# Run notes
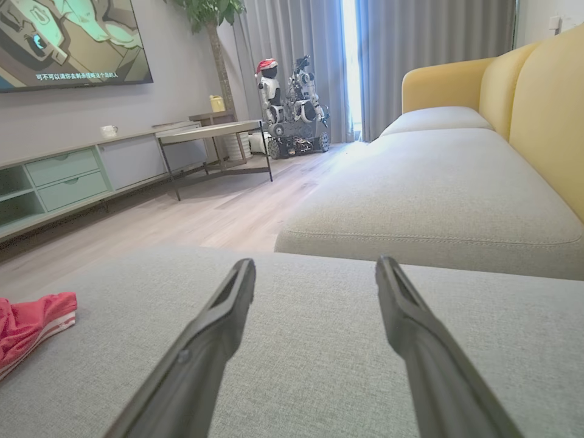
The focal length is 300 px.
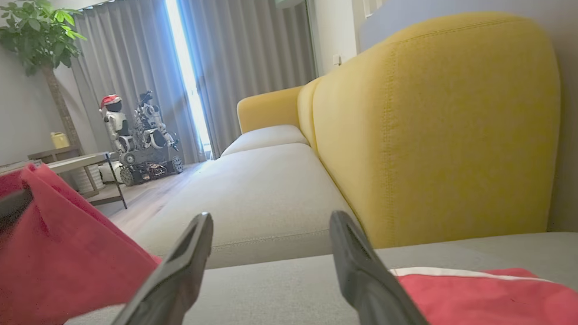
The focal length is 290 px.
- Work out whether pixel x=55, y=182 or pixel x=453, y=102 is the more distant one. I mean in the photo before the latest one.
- Pixel x=453, y=102 sits farther back.
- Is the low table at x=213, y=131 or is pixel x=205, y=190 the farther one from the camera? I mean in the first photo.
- pixel x=205, y=190
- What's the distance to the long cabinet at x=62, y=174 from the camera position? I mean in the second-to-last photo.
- Approximately 1.92 metres.
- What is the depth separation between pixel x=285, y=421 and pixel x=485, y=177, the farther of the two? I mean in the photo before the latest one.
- That's about 0.45 metres.
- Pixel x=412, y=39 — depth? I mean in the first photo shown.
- Somewhere near 3.12 metres.
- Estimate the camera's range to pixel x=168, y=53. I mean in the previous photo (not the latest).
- Looks like 2.99 metres.
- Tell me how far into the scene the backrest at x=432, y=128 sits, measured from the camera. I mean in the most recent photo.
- About 0.49 metres.
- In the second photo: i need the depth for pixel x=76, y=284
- 0.16 metres from the camera.
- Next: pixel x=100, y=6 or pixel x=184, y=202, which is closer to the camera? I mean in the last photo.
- Should be pixel x=184, y=202.
